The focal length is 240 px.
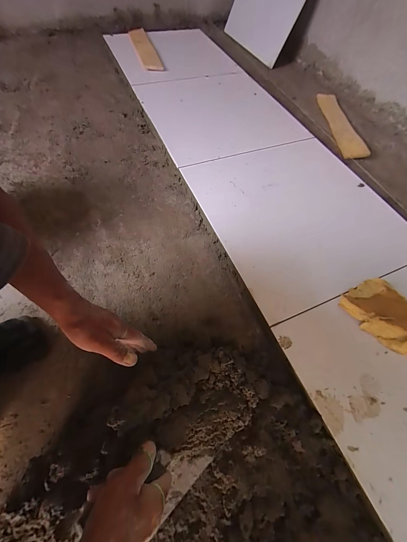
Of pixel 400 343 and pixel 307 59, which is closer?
pixel 400 343

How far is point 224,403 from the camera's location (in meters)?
0.379

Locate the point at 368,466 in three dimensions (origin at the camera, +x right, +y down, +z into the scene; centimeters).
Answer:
(25.1, 29.7, 38.8)

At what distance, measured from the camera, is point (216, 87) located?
38.77 inches

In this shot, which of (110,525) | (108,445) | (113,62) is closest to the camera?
(110,525)

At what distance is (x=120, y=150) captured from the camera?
0.779 metres

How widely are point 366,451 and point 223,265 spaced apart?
0.404 m

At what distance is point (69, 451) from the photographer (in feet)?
1.107

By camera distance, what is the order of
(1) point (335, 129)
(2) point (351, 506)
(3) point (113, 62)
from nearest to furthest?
(2) point (351, 506), (1) point (335, 129), (3) point (113, 62)

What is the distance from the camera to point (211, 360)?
40.0 centimetres

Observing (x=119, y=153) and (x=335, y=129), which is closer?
(x=119, y=153)

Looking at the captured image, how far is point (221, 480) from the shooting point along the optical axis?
1.171 ft

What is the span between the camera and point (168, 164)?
0.750 metres

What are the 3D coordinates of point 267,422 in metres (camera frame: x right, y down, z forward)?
(0.104, 0.244, 0.407)

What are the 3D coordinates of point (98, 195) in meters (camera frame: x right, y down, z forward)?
(-0.288, -0.209, 0.659)

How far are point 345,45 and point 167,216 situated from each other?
47.56 inches

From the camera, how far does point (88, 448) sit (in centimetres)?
33.9

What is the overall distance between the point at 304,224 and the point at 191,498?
626 millimetres

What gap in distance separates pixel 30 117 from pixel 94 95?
266 mm

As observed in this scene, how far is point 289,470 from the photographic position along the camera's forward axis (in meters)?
0.388

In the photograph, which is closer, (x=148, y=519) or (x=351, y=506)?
(x=148, y=519)

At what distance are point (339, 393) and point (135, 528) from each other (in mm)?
357

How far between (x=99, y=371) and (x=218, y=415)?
22.3 centimetres
